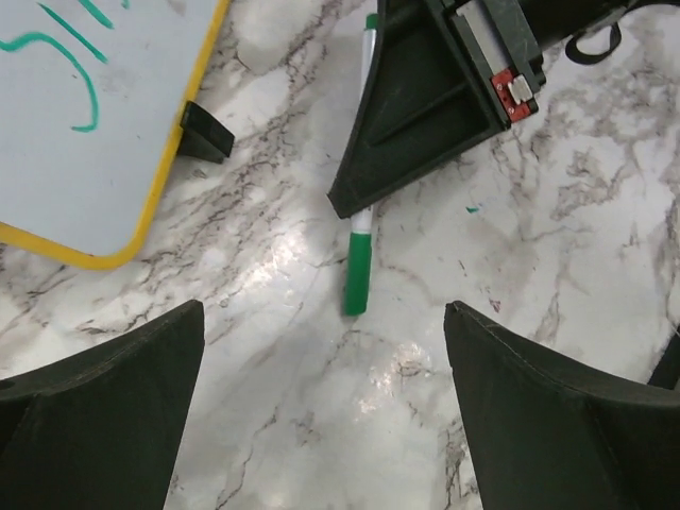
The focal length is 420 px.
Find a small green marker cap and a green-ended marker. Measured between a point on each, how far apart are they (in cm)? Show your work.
Small green marker cap: pixel (357, 284), depth ≈ 21.2 cm
Green-ended marker: pixel (359, 254), depth ≈ 20.8 cm
Offset across the image ≈ 1.5 cm
Depth offset = 21.2 − 20.8 = 0.4 cm
Straight-line distance = √(offset across the image² + depth offset²) = √(1.5² + 0.4²) = 1.6 cm
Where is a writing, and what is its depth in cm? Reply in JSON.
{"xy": [29, 37], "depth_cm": 14.5}
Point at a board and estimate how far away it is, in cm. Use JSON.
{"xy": [100, 74], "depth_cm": 16.5}
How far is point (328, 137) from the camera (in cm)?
24.6
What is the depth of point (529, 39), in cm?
15.2
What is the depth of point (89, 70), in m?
0.16
